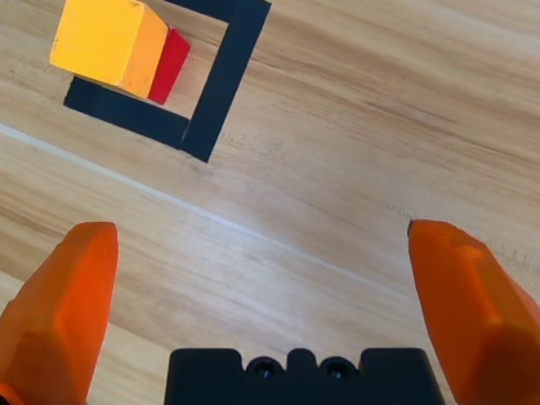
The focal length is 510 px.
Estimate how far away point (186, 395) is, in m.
0.076
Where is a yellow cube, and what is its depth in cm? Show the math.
Location: (110, 38)
Edge pixels: (60, 24), (159, 55)
Size in pixels = √((159 − 60)² + (55 − 24)²) = 104 px
Physical size ≈ 4.9 cm
Depth = focal length × physical size ÷ size in pixels = 510 × 4.9 ÷ 104 = 24.0 cm
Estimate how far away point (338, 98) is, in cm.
29.8
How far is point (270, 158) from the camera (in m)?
0.306
